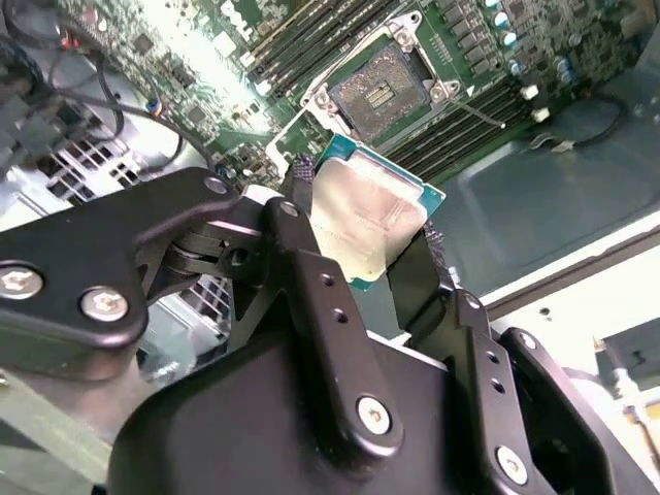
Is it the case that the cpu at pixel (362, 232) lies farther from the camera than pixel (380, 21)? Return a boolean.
False

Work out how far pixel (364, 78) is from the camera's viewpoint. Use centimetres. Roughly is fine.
Roughly 30 centimetres.

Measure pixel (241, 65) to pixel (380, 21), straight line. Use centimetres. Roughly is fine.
Roughly 10 centimetres.

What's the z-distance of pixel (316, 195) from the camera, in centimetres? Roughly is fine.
Roughly 14 centimetres.

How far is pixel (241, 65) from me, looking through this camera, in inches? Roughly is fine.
Roughly 12 inches.

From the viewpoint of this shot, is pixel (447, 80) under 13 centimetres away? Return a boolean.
False

